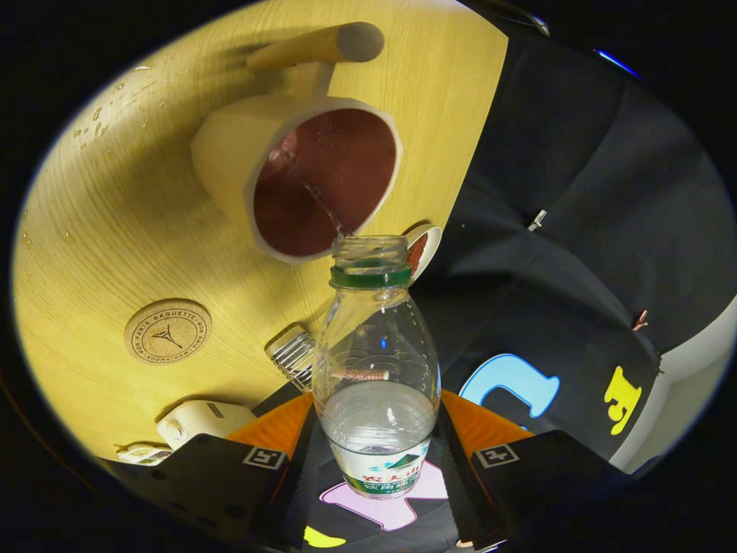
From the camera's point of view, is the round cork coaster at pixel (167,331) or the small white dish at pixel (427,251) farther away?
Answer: the small white dish
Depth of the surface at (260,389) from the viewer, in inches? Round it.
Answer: Roughly 20 inches from the viewpoint.
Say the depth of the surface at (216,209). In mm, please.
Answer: I'd say 166 millimeters.
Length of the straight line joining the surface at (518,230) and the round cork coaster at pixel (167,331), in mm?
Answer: Somewhere around 1096 millimeters.
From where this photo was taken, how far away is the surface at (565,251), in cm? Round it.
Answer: 78 centimeters, roughly.
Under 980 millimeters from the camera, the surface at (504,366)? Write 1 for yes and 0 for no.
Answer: 1
